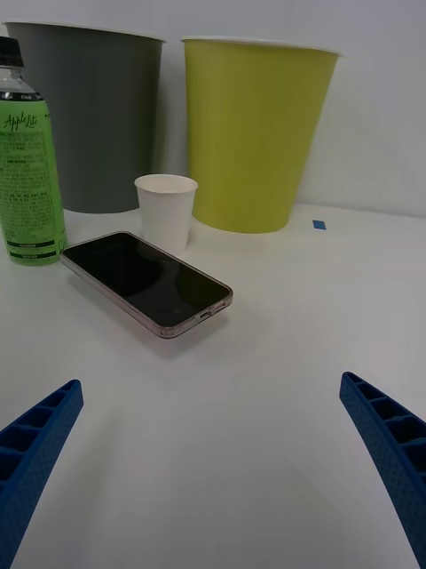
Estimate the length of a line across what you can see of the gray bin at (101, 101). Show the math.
Actual span ≈ 22.7 cm
Opposite edges: (69, 208), (85, 29)
Span in the image = √((85 - 69)² + (208 - 29)²) = 180 px
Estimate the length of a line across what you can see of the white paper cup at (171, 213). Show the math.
Actual span ≈ 5.9 cm
Opposite edges: (141, 208), (190, 217)
Span in the image = √((190 - 141)² + (217 - 208)²) = 50 px
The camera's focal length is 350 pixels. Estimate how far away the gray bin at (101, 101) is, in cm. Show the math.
Depth = focal length × actual span / span in the image = 350 × 22.7 / 180 = 44.1 cm
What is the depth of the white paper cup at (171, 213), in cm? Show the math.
Depth = focal length × actual span / span in the image = 350 × 5.9 / 50 = 41.3 cm
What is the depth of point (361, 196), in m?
0.632
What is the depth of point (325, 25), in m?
0.503
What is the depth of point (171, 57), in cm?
54.7
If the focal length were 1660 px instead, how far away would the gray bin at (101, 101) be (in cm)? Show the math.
Depth = focal length × actual span / span in the image = 1660 × 22.7 / 180 = 209.3 cm
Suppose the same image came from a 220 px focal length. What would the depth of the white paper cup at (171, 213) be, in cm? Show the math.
Depth = focal length × actual span / span in the image = 220 × 5.9 / 50 = 26.0 cm
